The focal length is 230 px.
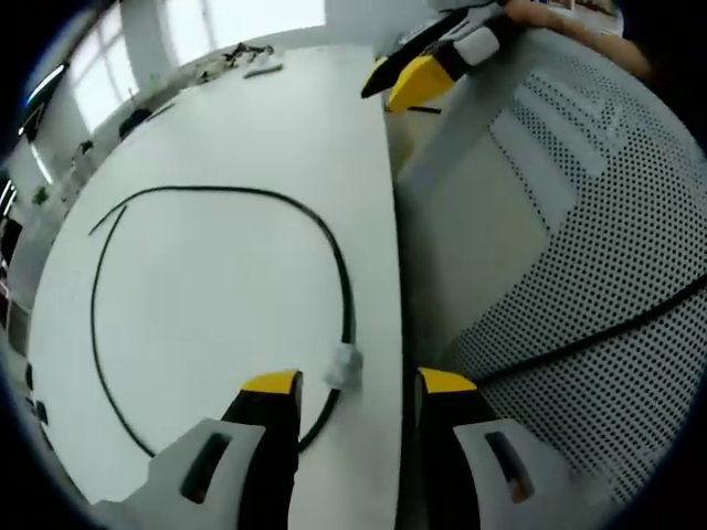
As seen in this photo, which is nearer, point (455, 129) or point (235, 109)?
point (455, 129)

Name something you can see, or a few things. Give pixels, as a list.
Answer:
- small white cable gland (344, 366)

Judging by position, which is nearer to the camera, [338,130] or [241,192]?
[241,192]

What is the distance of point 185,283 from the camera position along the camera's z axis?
0.189m

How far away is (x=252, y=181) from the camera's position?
0.847 ft

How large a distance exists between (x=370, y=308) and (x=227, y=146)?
14.12 inches

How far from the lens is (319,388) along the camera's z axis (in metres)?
0.148

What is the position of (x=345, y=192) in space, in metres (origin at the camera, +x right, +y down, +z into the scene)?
(-0.013, -0.080, 0.241)

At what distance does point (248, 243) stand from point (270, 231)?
0.025 meters

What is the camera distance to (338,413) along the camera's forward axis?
139 millimetres

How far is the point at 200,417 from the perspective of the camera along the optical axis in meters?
0.128

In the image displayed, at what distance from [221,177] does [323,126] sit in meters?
0.177

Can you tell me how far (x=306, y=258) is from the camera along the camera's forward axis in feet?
0.657

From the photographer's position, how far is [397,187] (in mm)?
255

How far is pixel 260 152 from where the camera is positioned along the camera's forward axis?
292mm

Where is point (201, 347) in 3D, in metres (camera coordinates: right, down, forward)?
(-0.133, 0.068, 0.159)

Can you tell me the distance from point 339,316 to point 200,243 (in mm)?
173

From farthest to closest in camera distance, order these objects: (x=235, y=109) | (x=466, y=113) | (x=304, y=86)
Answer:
(x=304, y=86)
(x=235, y=109)
(x=466, y=113)
